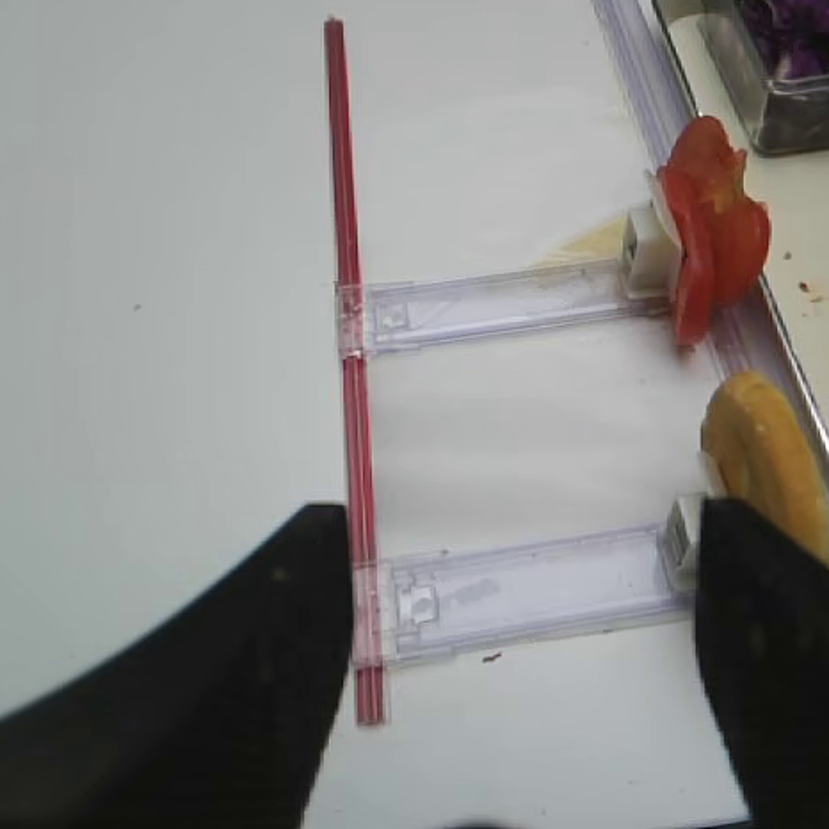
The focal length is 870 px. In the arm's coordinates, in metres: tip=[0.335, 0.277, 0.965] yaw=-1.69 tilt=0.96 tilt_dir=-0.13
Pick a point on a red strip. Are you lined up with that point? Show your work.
Red strip: pixel (358, 411)
Spot straight below the gripper: (512, 769)
Offset right in the picture ~ -0.058 m
Offset up in the picture ~ 0.125 m
Picture right, in the arm's axes = (cos(yaw), sin(yaw)) = (cos(-1.69), sin(-1.69)) = (-0.119, -0.993)
Picture up, in the arm's axes = (-sin(yaw), cos(yaw)) = (0.993, -0.119)
Move = offset right * picture right + offset up * picture up = -0.058 * (-0.119, -0.993) + 0.125 * (0.993, -0.119) = (0.131, 0.043) m
Goal = tip + move = (0.335, 0.277) + (0.131, 0.043) = (0.466, 0.320) m
Length of the move = sqrt(0.131**2 + 0.043**2) = 0.138 m
Lined up (within 0.02 m)? 0.138 >= 0.02, so no
